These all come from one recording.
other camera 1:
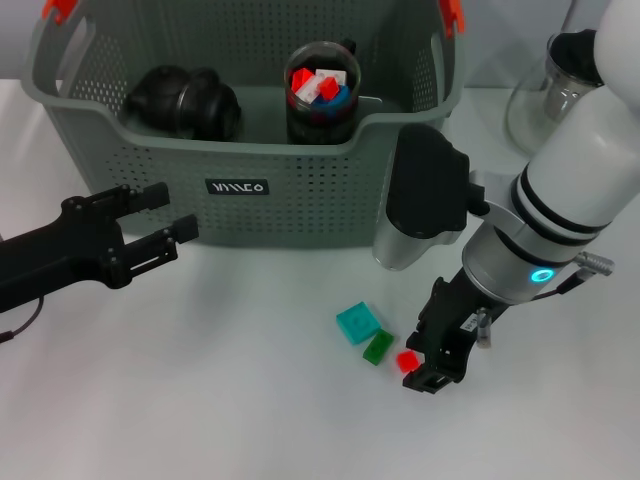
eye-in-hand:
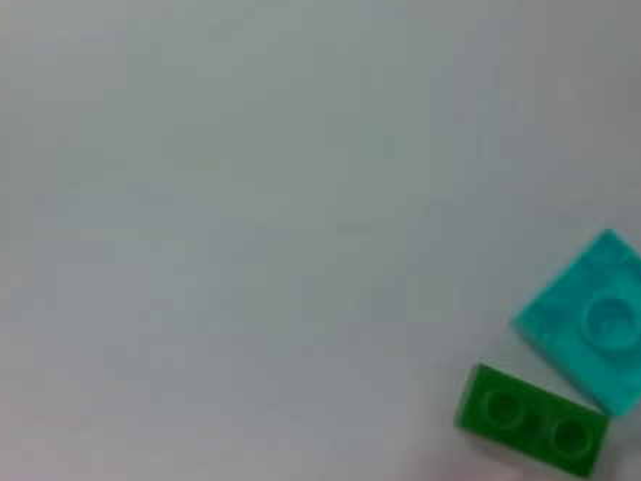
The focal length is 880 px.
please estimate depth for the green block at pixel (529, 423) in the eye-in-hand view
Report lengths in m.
0.210
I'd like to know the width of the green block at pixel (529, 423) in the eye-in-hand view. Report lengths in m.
0.015
